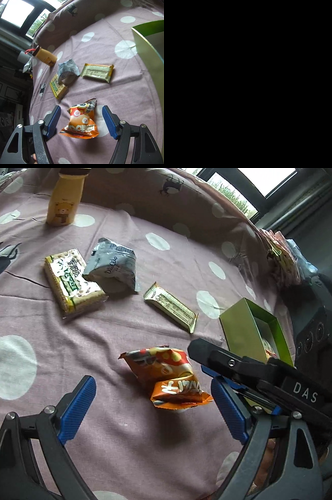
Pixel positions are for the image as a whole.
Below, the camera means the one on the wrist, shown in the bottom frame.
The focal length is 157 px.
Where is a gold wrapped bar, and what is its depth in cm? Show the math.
Pixel: (171, 307)
Opposite edges: (147, 289), (195, 326)
Apparent span = sqrt((195 - 147)^2 + (326 - 289)^2) = 61 px
True span: about 9.6 cm
Distance = focal length * true span / apparent span = 157 * 9.6 / 61 = 24.7 cm
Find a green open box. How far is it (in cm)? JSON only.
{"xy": [239, 326], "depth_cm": 25.9}
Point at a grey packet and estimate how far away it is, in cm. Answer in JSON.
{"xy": [114, 267], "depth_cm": 19.0}
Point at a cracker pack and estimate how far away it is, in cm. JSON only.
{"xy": [73, 280], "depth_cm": 17.0}
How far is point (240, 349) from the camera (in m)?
0.25
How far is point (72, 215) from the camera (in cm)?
21.6
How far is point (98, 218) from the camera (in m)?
0.27
